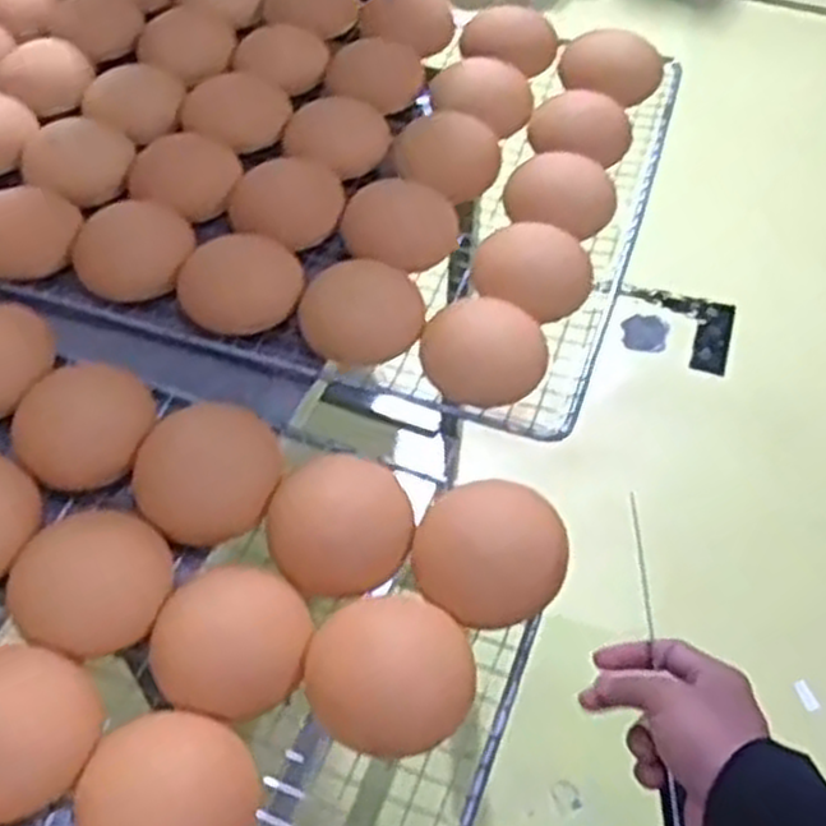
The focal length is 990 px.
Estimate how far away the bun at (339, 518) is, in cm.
65.9
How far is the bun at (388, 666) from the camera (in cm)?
60.2
